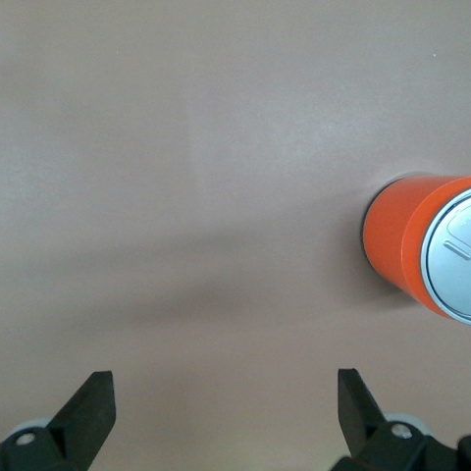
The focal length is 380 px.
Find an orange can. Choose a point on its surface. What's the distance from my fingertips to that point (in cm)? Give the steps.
Where the fingertips would meet: at (226, 375), depth ≈ 16.4 cm
Orange can: at (470, 244), depth ≈ 42.4 cm
Ahead = object depth - fingertip depth = 42.4 - 16.4 = 26.0 cm
Right of the fingertips ≈ 25.7 cm
Down from the fingertips ≈ -5.1 cm
Straight-line distance = √(ahead² + right² + down²) = √(26.0² + 25.7² + (-5.1)²) = 36.9 cm
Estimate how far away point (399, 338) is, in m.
0.657
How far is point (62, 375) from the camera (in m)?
0.676
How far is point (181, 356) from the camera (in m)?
0.667
